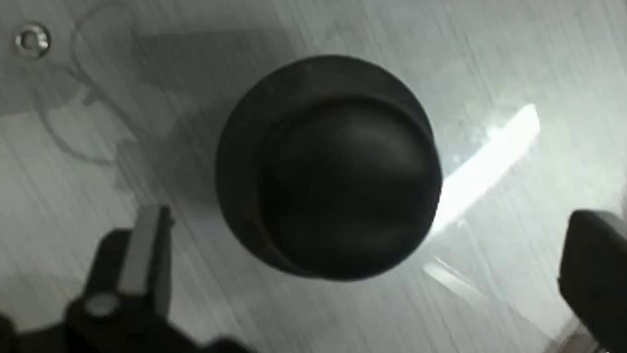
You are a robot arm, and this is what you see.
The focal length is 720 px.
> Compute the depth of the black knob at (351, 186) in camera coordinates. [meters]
0.165 meters
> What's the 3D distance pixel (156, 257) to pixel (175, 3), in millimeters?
100 millimeters
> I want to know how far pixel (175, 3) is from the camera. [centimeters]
20.6 centimeters
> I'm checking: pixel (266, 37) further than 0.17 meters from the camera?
yes
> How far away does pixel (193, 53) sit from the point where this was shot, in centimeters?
21.0 centimeters
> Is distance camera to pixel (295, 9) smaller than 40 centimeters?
yes
